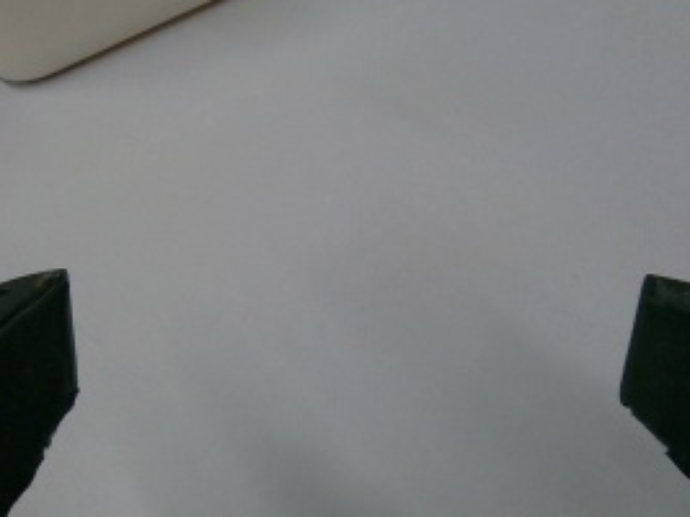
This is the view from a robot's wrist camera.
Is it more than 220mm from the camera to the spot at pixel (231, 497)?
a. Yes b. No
b. No
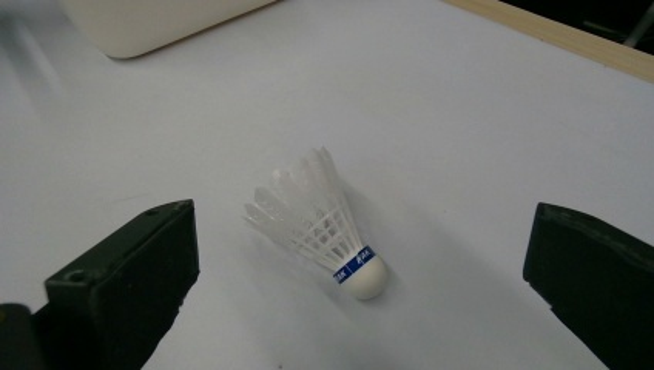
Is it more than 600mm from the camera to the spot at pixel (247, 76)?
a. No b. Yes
a. No
